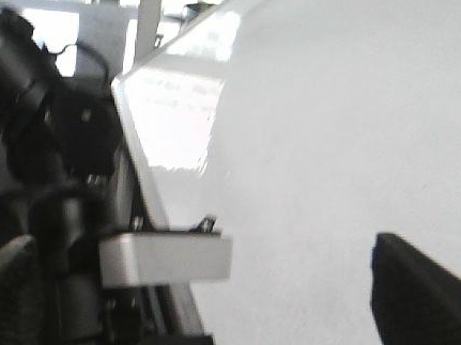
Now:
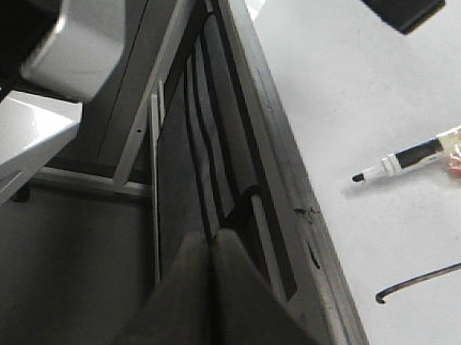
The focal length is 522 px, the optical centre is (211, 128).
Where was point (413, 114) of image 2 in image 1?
[341, 343]
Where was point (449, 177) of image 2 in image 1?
out of view
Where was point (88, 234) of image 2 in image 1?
out of view
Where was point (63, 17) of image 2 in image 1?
moved
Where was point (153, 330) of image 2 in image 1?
on the gripper
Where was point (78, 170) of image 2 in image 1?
out of view
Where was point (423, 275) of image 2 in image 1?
out of view
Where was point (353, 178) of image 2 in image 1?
out of view
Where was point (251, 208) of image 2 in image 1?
out of view
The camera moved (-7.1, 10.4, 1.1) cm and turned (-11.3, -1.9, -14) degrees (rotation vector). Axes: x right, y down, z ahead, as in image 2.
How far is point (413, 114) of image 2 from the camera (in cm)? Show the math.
Match in image 1: (341, 343)
Lens distortion: small
With the camera's turn undone = (341, 343) rotated by (11.3, 1.9, 14) degrees = (310, 257)
Shift in y = 257 − 114 = 143 px
Pixels from centre = 257 − 128 = 129 px
Depth = (focal length × move down − pixels from centre × move ahead) / shift = (522 × 10.4 − 129 × 1.1) / 143 = (5428.8 − 141.9) / 143 = 5286.9 / 143 = 37.0 cm
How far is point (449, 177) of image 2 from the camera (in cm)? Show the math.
Match in image 1: out of view, so can't triangulate
Depth by eye ≈ 33.0 cm
